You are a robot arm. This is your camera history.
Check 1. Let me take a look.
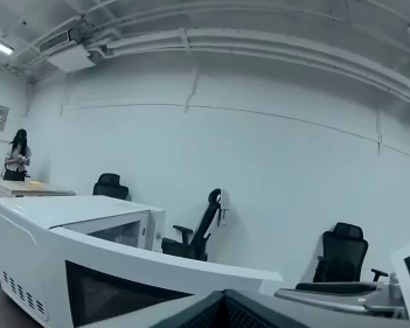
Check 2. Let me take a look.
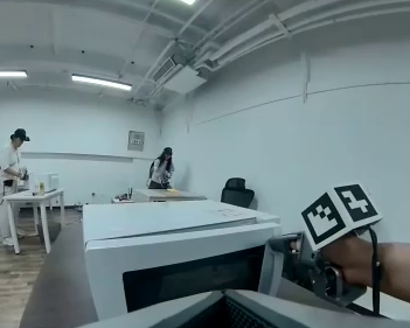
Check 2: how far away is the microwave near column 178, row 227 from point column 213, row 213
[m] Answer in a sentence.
The Euclidean distance from point column 213, row 213 to the microwave near column 178, row 227 measures 0.160 meters.
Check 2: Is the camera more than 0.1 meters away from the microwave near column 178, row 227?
Yes
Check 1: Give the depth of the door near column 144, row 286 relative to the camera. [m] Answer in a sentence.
From the lens, the door near column 144, row 286 is about 0.185 meters away.
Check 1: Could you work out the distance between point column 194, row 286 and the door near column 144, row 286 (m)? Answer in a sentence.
A straight line from point column 194, row 286 to the door near column 144, row 286 would be 0.067 meters long.
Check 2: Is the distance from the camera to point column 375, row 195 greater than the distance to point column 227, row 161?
No
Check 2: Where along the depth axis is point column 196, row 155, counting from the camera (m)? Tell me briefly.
The depth of point column 196, row 155 is 3.617 meters.
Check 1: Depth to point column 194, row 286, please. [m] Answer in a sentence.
Measured from the camera, point column 194, row 286 is 0.181 meters away.
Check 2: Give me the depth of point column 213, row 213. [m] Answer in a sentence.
Along the camera's viewing axis, point column 213, row 213 is 0.434 meters out.
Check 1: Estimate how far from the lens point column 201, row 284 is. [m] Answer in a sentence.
The distance from the camera to point column 201, row 284 comes out to 0.181 meters.
